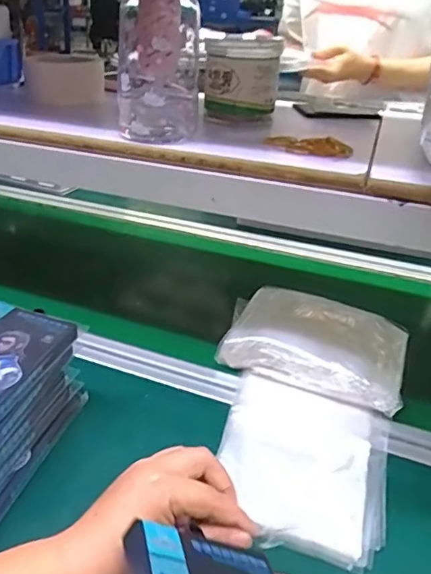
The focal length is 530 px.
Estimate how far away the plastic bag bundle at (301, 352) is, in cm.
57.5
